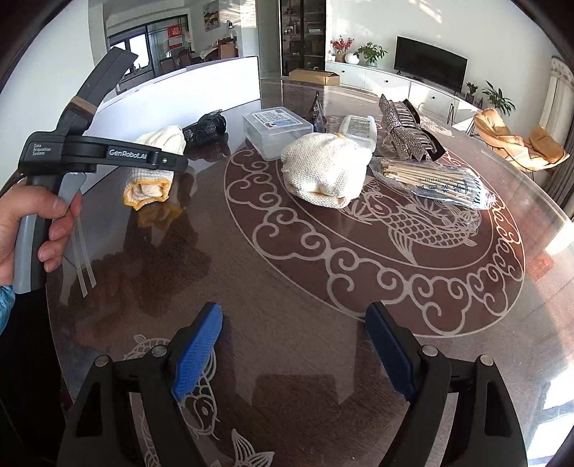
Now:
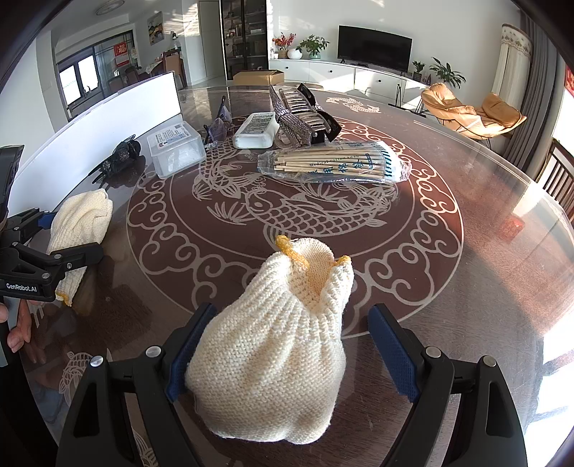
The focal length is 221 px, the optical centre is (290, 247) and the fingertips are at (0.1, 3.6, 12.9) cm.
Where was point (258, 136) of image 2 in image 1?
[365, 140]
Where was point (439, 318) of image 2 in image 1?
[510, 329]
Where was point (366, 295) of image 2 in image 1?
[468, 302]
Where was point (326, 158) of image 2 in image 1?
[431, 177]
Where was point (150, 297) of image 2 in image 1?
[272, 283]
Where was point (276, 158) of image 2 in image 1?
[386, 166]
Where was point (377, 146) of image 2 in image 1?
[468, 173]
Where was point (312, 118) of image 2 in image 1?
[421, 136]
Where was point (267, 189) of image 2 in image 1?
[382, 193]
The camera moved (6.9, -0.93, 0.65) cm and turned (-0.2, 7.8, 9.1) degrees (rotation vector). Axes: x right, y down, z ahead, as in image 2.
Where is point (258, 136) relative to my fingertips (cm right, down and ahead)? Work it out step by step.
Match in image 1: (365, 140)
Lens distortion: too large to triangulate
Estimated depth ≈ 22.1 cm
Right of the camera ≈ -3.6 cm
Down from the camera ≈ -12.3 cm
Offset = (right, down, depth) − fingertips = (-3.6, -12.3, 22.1) − (0.1, 3.6, 12.9) = (-3.7, -15.9, 9.2) cm
Between the fingers? no
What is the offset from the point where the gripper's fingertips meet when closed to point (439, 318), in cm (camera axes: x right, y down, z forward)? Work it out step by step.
Match in image 1: (510, 329)
Lens distortion: too large to triangulate
Estimated depth ≈ 11.4 cm
Right of the camera ≈ 9.6 cm
Down from the camera ≈ 4.6 cm
Offset = (right, down, depth) − fingertips = (9.6, 4.6, 11.4) − (0.1, 3.6, 12.9) = (9.5, 1.0, -1.5) cm
Between the fingers? no
